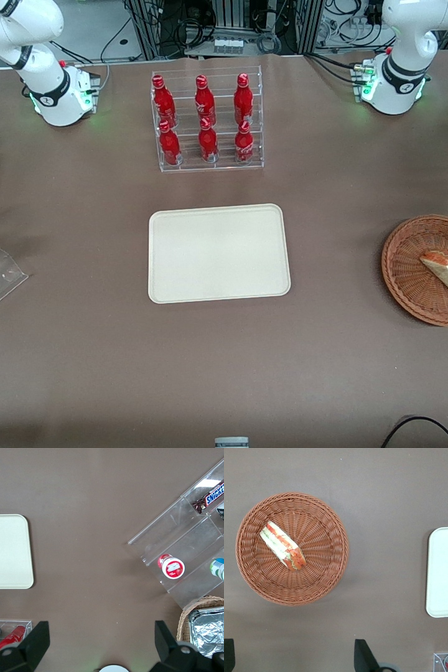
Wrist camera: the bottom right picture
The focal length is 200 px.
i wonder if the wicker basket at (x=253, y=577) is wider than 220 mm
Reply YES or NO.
YES
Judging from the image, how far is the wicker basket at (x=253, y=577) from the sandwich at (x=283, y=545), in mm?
Just about 149 mm.
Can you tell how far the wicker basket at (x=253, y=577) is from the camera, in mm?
The camera is 558 mm from the wicker basket at (x=253, y=577).
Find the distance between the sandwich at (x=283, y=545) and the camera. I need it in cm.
About 46.6 cm.
